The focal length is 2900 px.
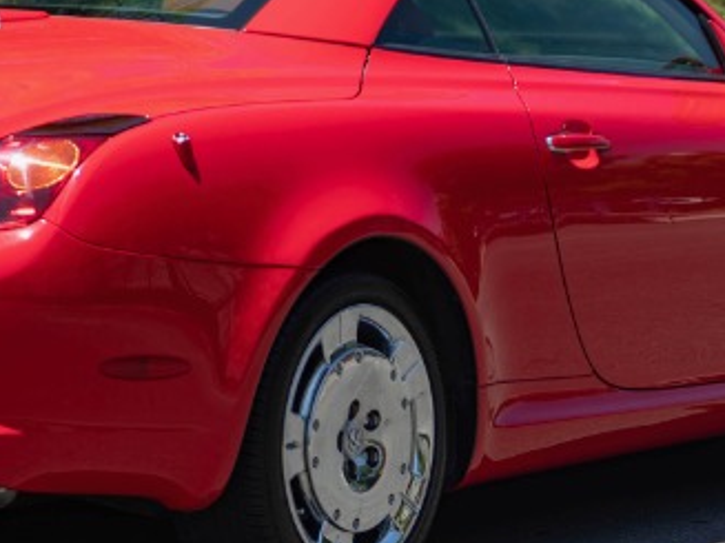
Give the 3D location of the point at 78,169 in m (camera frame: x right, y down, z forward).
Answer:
(-0.51, -0.18, 5.25)

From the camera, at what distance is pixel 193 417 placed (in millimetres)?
5402

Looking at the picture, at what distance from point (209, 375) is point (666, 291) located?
1518 millimetres

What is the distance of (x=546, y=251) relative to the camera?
6187 millimetres

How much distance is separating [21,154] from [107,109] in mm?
194

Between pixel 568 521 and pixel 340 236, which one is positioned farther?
pixel 568 521

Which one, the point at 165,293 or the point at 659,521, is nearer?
the point at 165,293

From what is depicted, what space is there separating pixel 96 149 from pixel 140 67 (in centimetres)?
34

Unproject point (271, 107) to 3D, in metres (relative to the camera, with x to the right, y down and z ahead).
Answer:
(-0.18, -0.32, 5.60)

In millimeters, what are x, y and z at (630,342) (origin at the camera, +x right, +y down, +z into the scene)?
(602, 160, 6513)

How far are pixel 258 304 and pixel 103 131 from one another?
0.45 m

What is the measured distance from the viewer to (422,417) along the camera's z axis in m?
5.92

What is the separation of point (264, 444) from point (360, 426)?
299 mm

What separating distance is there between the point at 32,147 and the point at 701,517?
2430 mm

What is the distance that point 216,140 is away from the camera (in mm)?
5444

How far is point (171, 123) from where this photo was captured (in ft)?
17.7

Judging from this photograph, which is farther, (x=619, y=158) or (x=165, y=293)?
(x=619, y=158)

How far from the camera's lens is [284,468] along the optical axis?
5.61 meters

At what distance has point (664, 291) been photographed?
21.5 feet

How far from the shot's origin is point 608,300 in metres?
6.39

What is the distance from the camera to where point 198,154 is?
5403mm
